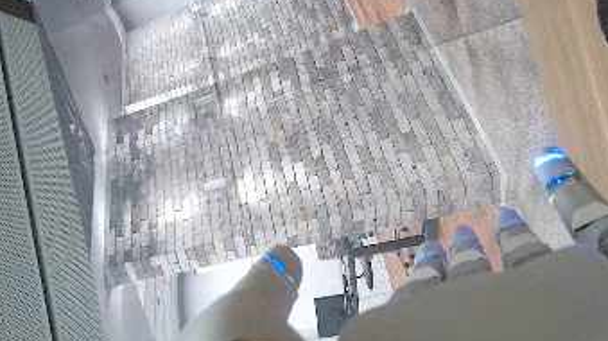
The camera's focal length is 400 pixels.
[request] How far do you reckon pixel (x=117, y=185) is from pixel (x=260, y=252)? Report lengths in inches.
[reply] 12.0 in.
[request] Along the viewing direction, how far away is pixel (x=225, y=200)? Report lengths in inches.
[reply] 27.5 in.
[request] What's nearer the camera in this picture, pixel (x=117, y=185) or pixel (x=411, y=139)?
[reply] Pixel (x=411, y=139).
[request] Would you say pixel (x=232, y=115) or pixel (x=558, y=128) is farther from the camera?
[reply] Pixel (x=232, y=115).
